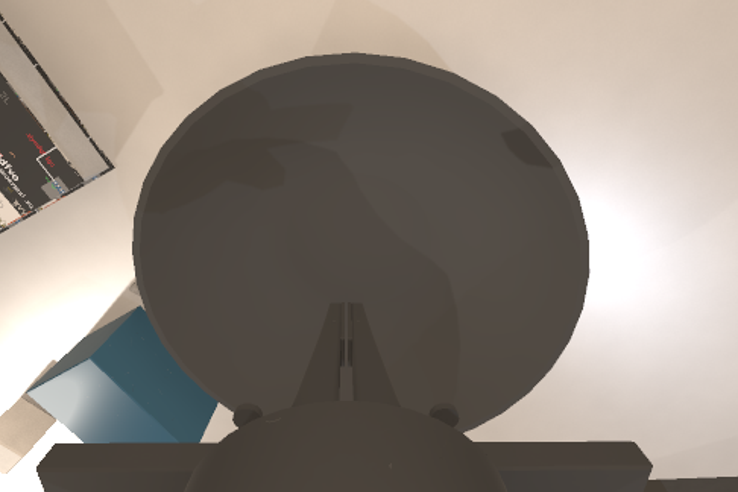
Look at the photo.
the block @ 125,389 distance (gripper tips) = 0.14 meters
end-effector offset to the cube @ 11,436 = left by 0.21 meters, down by 0.14 meters and forward by 0.07 meters
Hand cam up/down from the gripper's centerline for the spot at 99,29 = up
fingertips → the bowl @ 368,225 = 0.07 meters
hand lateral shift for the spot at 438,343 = right by 0.05 meters
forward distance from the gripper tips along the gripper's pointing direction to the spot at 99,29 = 0.07 meters
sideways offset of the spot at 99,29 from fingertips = left by 0.11 meters
